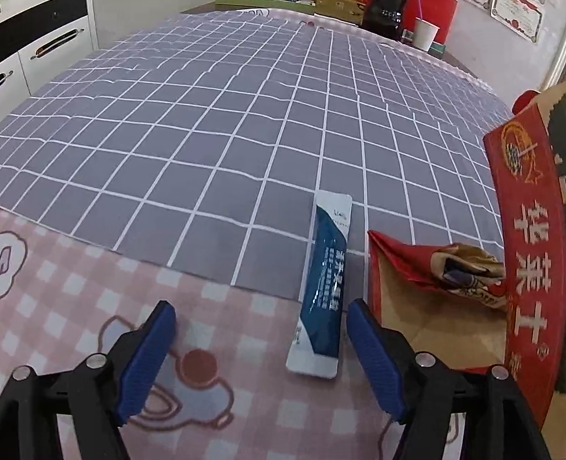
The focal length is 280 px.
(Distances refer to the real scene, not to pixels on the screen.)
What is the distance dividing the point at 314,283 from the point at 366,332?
0.040 metres

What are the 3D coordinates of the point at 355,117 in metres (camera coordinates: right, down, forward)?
(0.071, -0.107, 0.251)

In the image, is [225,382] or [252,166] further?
[252,166]

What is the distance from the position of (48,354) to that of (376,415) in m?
0.157

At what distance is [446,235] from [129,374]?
0.200 m

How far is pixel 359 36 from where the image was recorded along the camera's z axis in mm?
508

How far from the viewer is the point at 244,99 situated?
0.240m

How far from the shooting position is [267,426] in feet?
0.317

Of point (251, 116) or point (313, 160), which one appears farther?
point (251, 116)

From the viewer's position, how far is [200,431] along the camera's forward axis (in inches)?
3.57

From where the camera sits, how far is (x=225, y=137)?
0.201 metres

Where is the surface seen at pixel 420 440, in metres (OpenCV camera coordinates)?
(0.032, 0.047, 0.045)

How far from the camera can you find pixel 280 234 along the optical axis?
0.510ft

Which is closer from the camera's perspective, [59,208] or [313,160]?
[59,208]

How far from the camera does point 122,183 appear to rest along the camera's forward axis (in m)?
0.160

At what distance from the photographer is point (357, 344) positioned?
0.104 m

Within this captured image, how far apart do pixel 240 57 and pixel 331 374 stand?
1.163ft

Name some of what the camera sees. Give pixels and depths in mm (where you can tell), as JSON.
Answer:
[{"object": "blue-and-white sachet", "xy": [324, 287], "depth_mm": 130}, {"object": "grey grid cloth", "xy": [241, 122], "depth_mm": 216}, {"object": "table", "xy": [213, 139], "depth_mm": 197}, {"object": "crumpled red wrapper", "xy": [438, 264]}, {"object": "pink gingham cloth", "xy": [44, 296], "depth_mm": 107}]
